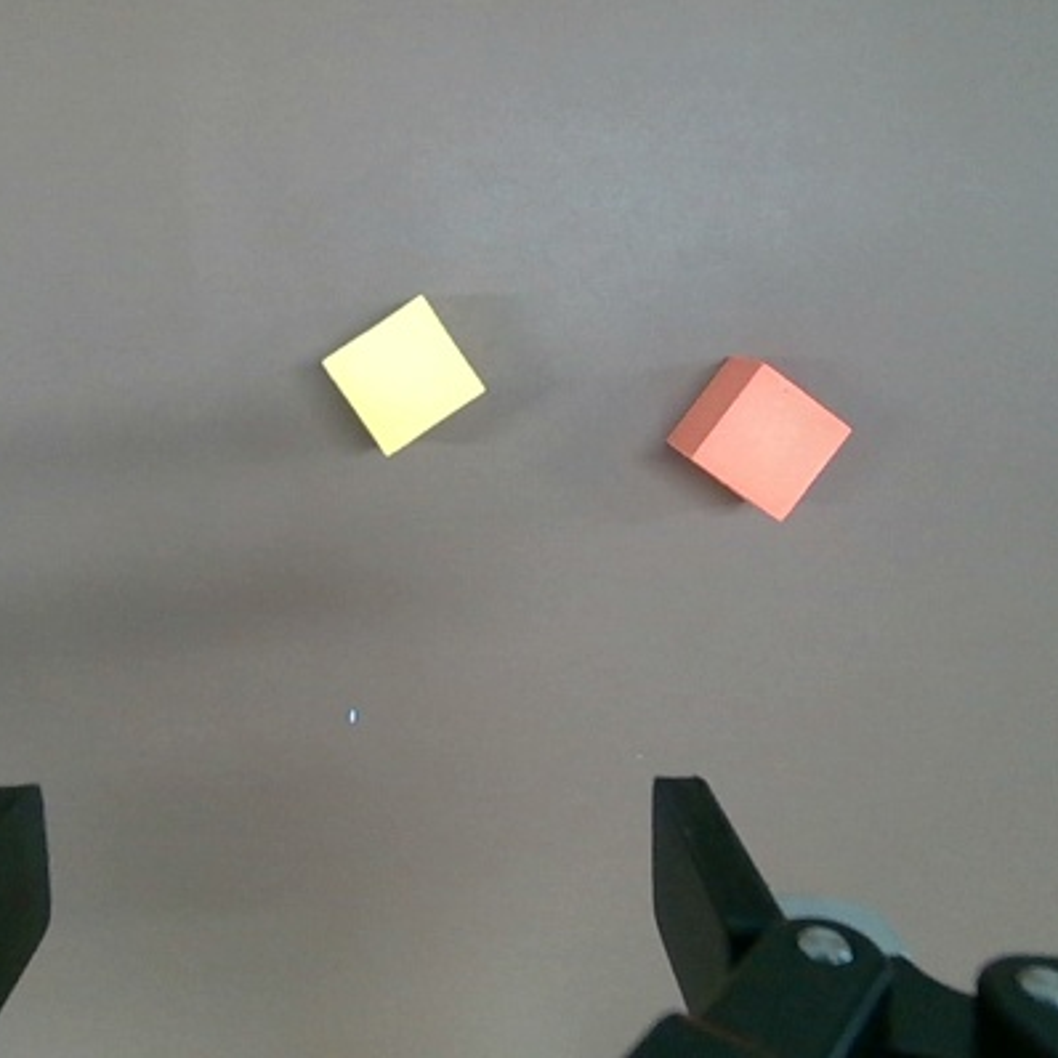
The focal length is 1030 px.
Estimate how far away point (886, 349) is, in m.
0.58
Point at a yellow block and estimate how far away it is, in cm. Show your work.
Pixel: (402, 373)
Endpoints: (355, 409), (452, 343)
Size in the image = √((452 - 355)² + (409 - 343)²) = 117 px
True size ≈ 6.0 cm
Depth = focal length · true size / size in the image = 1030 · 6.0 / 117 = 52.8 cm
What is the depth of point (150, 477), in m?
0.60
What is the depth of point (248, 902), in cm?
62.9
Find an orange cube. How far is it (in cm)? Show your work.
Pixel: (750, 431)
Endpoints: (701, 391), (814, 476)
Size in the image = √((814 - 701)² + (476 - 391)²) = 141 px
True size ≈ 7.5 cm
Depth = focal length · true size / size in the image = 1030 · 7.5 / 141 = 54.8 cm
